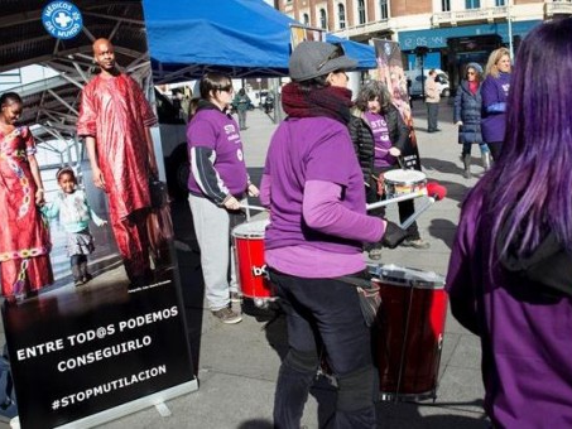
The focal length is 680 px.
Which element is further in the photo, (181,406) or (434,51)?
(434,51)

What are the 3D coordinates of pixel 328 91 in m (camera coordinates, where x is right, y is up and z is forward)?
(0.17, 0.48, 2.66)

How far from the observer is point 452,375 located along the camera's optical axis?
12.8 ft

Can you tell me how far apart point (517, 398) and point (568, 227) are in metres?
0.42

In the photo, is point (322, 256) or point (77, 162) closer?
point (322, 256)

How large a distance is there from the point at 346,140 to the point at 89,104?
4.69 feet

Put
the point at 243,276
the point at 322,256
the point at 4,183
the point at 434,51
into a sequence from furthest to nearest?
the point at 434,51 → the point at 243,276 → the point at 4,183 → the point at 322,256

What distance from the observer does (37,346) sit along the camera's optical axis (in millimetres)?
3450

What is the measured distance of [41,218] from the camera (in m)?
3.37

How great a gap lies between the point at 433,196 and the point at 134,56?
1.69m

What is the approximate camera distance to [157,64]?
6.80 m

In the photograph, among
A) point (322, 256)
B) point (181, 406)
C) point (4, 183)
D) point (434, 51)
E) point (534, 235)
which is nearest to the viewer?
point (534, 235)

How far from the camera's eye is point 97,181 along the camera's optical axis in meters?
3.45

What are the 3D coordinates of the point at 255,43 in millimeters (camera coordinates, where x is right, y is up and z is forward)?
(-277, 1581, 6308)

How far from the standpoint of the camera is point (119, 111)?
11.4 feet

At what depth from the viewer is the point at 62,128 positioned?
11.1 feet

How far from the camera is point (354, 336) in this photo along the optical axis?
270cm

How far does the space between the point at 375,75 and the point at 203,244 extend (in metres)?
4.62

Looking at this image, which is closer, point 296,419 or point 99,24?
point 296,419

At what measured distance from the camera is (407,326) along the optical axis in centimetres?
289

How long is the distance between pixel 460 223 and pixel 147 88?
2.48 metres

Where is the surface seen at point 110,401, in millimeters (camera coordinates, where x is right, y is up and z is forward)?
(-933, -1001, 3697)

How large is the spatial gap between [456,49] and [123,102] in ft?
138
